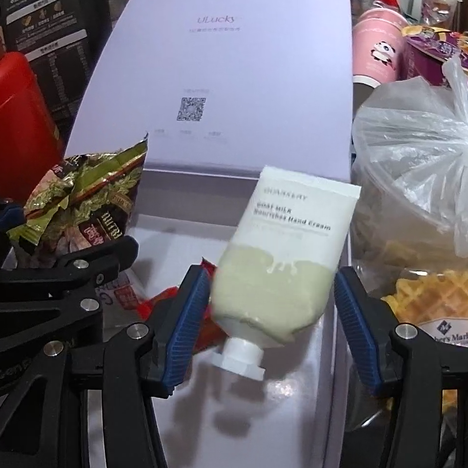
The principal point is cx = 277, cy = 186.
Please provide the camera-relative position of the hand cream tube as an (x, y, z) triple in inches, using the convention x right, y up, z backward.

[0.3, -0.8, -4.7]

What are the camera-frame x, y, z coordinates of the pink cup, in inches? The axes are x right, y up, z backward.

[4.7, 6.3, -11.8]

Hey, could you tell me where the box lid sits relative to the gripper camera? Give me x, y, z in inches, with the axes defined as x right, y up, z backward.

[-1.2, 4.1, -8.2]

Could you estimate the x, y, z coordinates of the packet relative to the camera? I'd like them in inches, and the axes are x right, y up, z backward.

[4.2, -2.3, -5.3]

